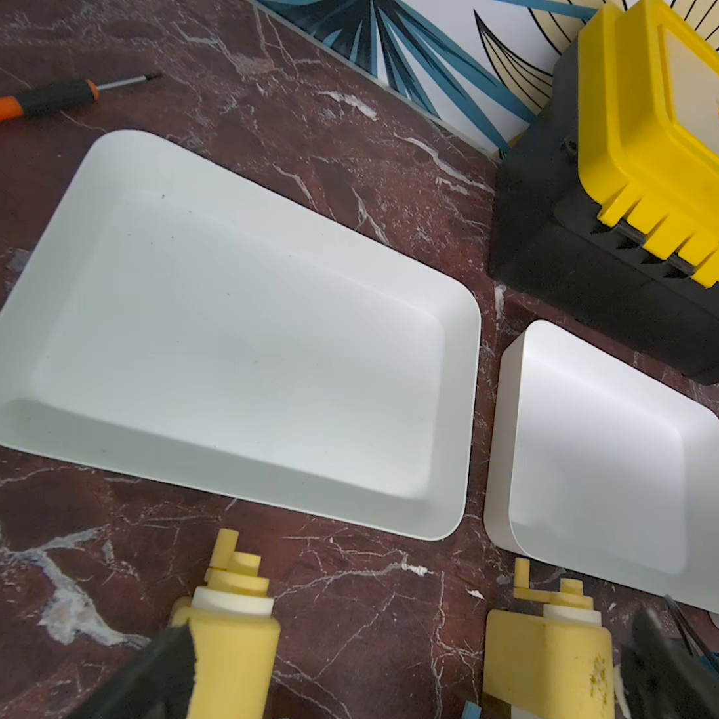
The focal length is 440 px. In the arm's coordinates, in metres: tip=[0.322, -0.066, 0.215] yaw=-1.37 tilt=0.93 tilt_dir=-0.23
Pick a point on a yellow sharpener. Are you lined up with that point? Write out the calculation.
Yellow sharpener: pixel (228, 680)
Going straight down, the gripper lands at: (270, 602)
Gap right in the image ≈ -0.015 m
Gap up in the image ≈ -0.025 m
Image right, in the arm's axes = (cos(yaw), sin(yaw)) = (cos(-1.37), sin(-1.37)) = (0.199, -0.980)
Image up, in the arm's axes = (-sin(yaw), cos(yaw)) = (0.980, 0.199)
Move = gap right × image right + gap up × image up = -0.015 × (0.199, -0.980) + (-0.025) × (0.980, 0.199) = (-0.027, 0.010) m
Target = tip + move = (0.322, -0.066) + (-0.027, 0.010) = (0.295, -0.056) m
Distance to move = √((-0.027)² + 0.010²) = 0.029 m
Lined up (within 0.02 m)? 0.029 ≥ 0.02, so no
